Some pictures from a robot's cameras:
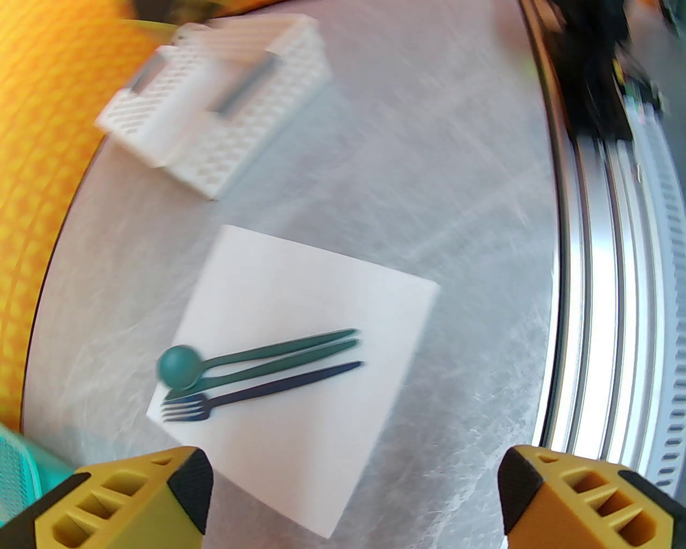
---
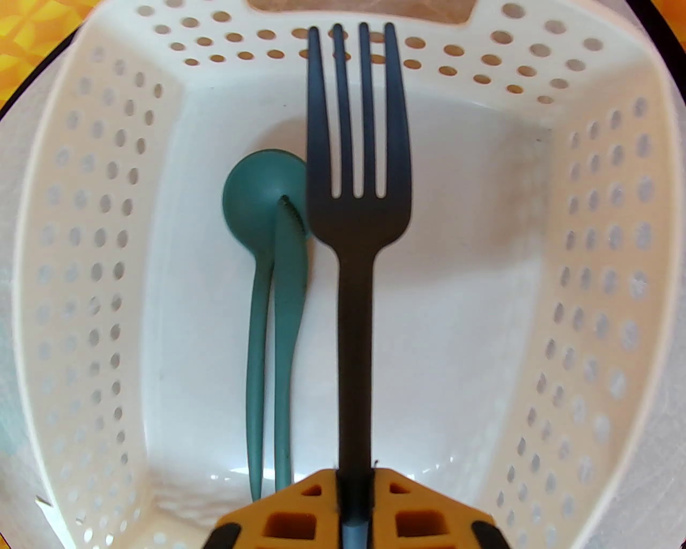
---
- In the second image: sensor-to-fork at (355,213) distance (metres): 0.073
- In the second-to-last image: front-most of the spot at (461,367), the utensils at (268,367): spot at (461,367)
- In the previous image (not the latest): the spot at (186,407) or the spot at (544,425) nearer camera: spot at (544,425)
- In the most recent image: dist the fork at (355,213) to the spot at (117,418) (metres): 0.153
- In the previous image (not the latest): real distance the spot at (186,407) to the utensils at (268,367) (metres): 0.090
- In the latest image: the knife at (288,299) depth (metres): 0.150
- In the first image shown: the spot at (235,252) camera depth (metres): 0.307
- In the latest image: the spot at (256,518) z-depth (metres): 0.063
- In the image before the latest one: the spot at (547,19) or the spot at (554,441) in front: spot at (554,441)
